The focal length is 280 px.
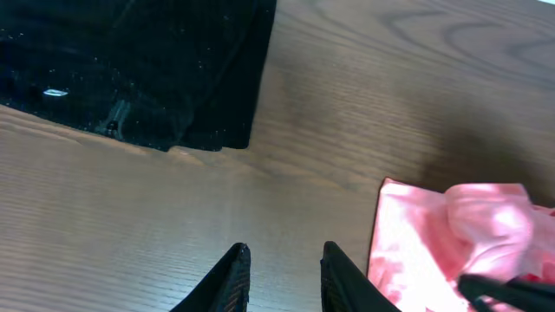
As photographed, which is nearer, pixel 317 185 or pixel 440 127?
pixel 317 185

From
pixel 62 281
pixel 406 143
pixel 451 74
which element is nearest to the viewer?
pixel 62 281

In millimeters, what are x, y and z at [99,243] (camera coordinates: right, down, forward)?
(-187, 90, 288)

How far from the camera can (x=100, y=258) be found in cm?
28.5

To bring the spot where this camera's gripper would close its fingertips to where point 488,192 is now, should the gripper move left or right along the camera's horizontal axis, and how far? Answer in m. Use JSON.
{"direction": "right", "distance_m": 0.182}

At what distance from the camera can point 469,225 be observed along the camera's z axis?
23.4 cm

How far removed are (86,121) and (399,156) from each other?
35.1 cm

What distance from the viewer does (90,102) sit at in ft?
0.911

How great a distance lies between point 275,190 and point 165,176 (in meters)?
0.124

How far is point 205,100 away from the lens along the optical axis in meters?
0.310

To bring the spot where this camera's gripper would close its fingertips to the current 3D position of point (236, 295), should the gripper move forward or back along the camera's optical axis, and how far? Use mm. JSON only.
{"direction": "back", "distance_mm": 20}

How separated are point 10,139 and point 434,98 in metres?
0.507

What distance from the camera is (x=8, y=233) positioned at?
11.01 inches

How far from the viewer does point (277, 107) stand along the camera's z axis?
34.6cm

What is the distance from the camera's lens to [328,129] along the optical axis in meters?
0.348

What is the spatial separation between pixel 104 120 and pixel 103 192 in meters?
0.079

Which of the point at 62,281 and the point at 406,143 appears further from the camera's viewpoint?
the point at 406,143

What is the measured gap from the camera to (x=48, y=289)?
27.3 cm

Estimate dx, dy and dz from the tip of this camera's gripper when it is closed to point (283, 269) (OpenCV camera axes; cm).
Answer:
(0.4, 9.0, 21.0)

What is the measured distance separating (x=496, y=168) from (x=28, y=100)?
1.796ft

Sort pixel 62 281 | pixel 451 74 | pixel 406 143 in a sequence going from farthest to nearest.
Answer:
pixel 451 74
pixel 406 143
pixel 62 281

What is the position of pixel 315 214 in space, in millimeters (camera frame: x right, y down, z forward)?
(40, 67, 323)

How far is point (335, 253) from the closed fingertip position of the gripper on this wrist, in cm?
2.2

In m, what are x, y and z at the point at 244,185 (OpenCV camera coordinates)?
(-0.040, 0.033, 0.320)

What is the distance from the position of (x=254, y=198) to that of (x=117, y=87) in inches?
7.21

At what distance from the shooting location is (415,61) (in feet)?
1.271

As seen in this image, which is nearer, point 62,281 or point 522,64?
point 62,281
